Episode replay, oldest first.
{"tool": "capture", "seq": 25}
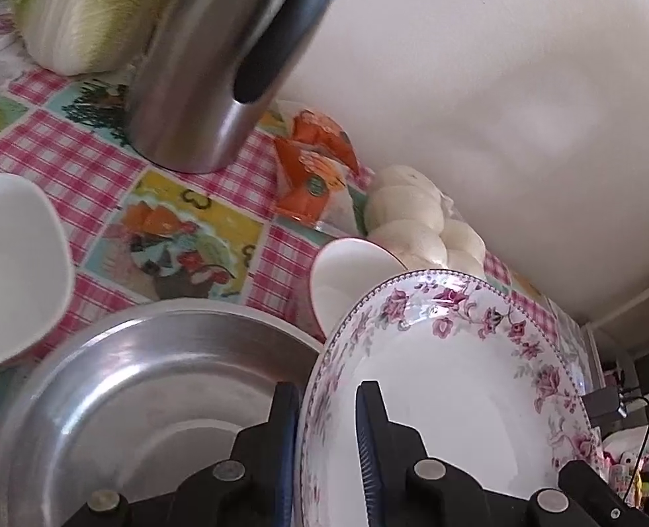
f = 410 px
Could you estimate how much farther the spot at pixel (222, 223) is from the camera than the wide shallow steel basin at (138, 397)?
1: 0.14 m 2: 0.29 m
1
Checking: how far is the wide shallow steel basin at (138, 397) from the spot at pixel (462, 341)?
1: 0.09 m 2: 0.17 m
2
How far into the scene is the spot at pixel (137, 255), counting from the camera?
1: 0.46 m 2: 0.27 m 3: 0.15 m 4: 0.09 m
2
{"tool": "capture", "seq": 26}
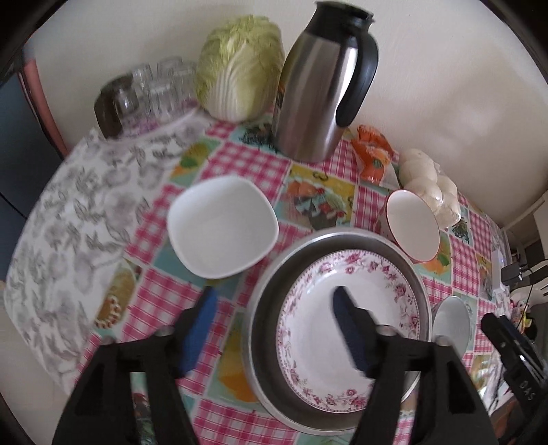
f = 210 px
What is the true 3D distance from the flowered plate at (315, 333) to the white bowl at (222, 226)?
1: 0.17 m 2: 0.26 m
1
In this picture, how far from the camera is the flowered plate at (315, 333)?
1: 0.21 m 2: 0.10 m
1
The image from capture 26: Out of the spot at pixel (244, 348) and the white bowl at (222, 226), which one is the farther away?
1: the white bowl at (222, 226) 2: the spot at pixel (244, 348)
1
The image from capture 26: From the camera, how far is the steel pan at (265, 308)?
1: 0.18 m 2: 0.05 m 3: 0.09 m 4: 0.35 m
1
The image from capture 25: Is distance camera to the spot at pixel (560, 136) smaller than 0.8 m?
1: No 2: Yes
2
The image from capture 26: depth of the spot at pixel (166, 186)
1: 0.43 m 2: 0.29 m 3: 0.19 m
2
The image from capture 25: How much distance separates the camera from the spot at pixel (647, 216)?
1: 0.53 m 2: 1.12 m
1
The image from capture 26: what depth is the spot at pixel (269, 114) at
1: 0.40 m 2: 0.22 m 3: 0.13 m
1
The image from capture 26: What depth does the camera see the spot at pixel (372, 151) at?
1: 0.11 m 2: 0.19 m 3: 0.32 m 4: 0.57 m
3
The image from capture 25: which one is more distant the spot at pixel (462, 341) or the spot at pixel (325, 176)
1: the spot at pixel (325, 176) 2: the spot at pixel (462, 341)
1
